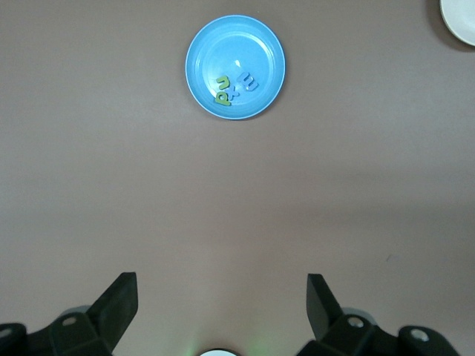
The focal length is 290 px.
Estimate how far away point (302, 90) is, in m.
0.59
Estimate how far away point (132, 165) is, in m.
0.64
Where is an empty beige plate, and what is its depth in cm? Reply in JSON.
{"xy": [460, 18], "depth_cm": 54.0}
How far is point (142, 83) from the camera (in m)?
0.60
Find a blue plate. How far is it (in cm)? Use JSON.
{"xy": [257, 44], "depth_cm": 57.3}
